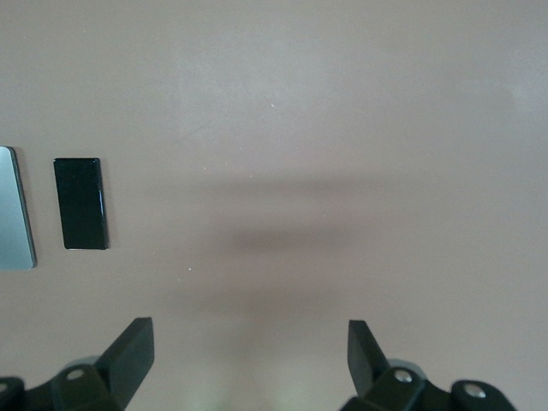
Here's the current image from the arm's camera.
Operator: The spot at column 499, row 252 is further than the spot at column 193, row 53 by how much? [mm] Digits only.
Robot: 86
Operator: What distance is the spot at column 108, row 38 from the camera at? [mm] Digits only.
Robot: 501
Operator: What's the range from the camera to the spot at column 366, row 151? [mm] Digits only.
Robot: 549
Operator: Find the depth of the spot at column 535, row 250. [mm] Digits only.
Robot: 595
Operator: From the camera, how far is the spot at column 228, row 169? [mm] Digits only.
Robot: 551
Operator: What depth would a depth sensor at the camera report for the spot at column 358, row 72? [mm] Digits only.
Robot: 520
